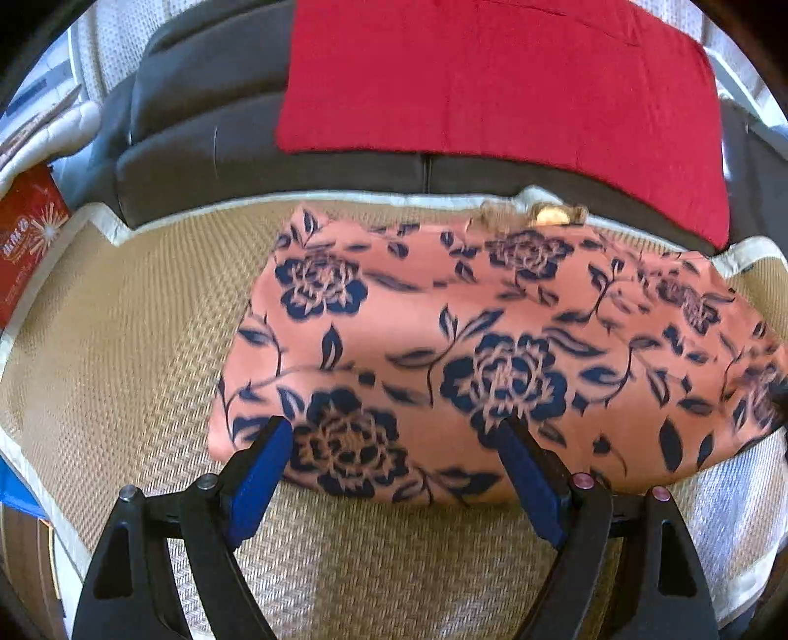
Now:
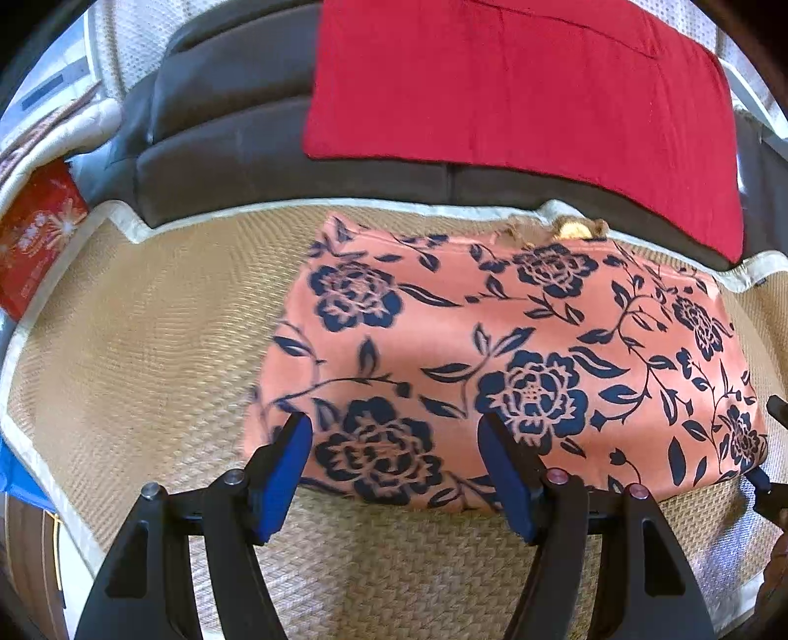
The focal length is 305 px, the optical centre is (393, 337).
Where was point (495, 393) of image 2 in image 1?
[462, 378]
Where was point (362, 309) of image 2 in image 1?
[326, 299]
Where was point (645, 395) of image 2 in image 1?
[629, 376]
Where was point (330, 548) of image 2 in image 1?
[300, 542]
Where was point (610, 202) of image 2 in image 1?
[590, 188]
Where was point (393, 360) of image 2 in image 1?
[357, 348]
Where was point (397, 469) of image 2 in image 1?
[362, 461]
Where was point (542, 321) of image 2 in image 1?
[513, 304]
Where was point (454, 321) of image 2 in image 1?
[421, 307]
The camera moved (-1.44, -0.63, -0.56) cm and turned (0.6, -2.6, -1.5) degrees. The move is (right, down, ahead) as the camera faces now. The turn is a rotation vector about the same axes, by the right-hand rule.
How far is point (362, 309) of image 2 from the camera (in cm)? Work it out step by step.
In image 1: (326, 299)
Lens distortion: small
Without the rotation = (326, 299) rotated by (-0.6, 2.6, 1.5) degrees = (341, 301)
Parallax in x = 341 - 362 = -21 px
Pixels from centre = 341 - 393 = -52 px
Depth = (focal length * move right - pixels from centre * move ahead) / parallax = (305 * (-1.44) - (-52) * (-0.56)) / (-21) = (-439.2 - 29.12) / (-21) = -468.32 / (-21) = 22.3 cm
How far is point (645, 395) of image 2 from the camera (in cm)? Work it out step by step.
In image 1: (629, 376)
Lens distortion: too large to triangulate
Depth ~ 14.9 cm
